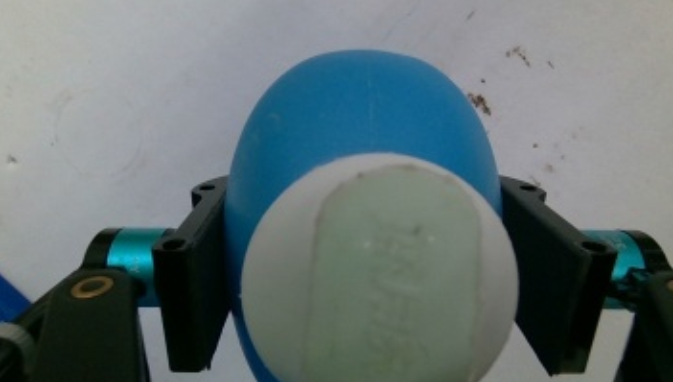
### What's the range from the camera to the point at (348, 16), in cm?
22.5

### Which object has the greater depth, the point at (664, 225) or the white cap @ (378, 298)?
point at (664, 225)

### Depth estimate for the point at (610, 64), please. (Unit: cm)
22.9

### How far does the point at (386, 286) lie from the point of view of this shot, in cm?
6.1

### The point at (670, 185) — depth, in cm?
23.6

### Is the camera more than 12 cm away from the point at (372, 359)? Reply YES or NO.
NO

